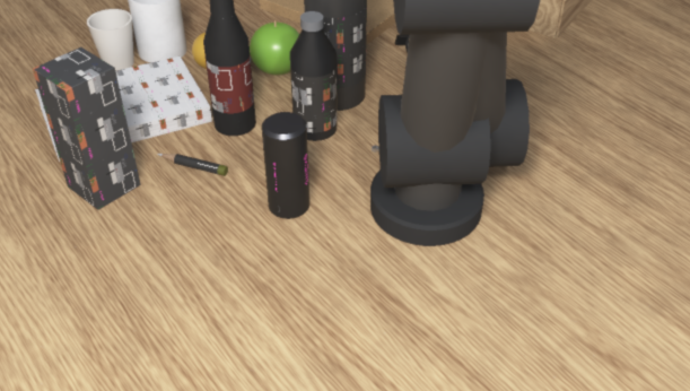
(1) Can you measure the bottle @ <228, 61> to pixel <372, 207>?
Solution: 10.8 inches
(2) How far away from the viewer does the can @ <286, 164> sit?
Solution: 37.8 inches
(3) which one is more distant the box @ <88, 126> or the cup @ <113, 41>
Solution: The cup
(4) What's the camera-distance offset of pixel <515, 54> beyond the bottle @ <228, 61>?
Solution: 9.7 inches
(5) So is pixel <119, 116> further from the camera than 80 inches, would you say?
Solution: No
